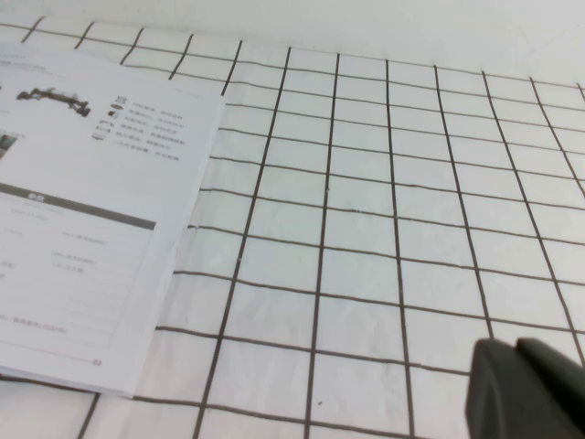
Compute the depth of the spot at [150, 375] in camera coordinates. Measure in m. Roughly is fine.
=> 0.27 metres.
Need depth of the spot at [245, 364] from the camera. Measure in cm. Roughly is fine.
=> 28 centimetres.
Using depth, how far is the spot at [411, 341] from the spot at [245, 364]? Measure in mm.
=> 93 millimetres.
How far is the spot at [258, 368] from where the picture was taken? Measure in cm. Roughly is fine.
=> 28 centimetres.
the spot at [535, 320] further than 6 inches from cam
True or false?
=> True.
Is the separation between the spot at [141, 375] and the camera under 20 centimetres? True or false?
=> False.
